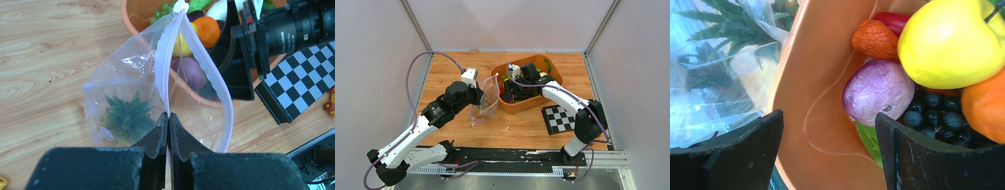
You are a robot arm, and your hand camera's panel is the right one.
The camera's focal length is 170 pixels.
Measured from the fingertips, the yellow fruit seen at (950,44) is 4 inches away.
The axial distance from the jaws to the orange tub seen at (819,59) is 2 inches.
